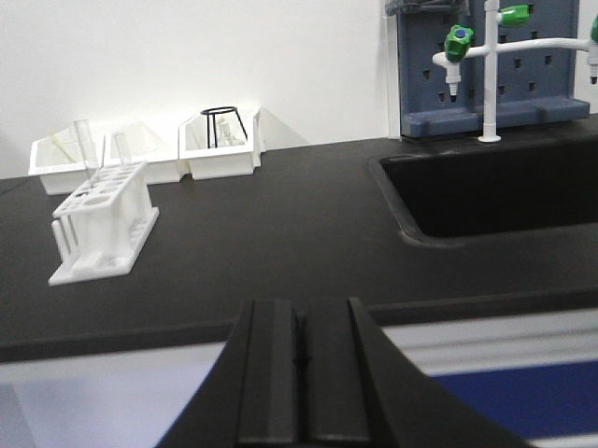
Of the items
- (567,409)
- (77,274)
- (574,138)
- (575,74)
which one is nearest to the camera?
(567,409)

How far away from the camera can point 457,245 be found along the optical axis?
573mm

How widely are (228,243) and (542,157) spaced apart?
697 millimetres

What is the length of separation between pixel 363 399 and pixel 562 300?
454mm

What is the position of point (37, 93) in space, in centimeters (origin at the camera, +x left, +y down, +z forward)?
(64.8, -28.8, 115.9)

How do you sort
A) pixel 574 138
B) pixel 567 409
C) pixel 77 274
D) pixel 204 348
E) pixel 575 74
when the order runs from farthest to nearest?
pixel 575 74 > pixel 574 138 > pixel 77 274 > pixel 567 409 > pixel 204 348

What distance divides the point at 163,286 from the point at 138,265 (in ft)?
0.269

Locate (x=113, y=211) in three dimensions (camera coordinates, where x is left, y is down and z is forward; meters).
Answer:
(0.245, 0.002, 0.614)

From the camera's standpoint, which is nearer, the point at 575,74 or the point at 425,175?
the point at 425,175

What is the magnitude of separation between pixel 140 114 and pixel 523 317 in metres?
1.003

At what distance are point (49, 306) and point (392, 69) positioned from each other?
2.935 feet

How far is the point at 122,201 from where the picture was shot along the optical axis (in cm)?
64.6

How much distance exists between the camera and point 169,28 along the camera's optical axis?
1.106 meters

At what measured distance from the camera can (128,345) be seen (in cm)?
48.5

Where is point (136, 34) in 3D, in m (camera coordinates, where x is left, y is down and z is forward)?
(0.386, -0.419, 1.111)

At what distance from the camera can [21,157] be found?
121.4 centimetres

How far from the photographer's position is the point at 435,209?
3.323 ft

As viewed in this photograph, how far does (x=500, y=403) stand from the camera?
53.3cm

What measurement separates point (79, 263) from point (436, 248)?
1.509 feet

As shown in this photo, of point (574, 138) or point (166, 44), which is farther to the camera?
point (166, 44)

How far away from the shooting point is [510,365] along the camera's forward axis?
515 mm

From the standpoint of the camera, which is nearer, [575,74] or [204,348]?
[204,348]

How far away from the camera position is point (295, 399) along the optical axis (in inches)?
3.32
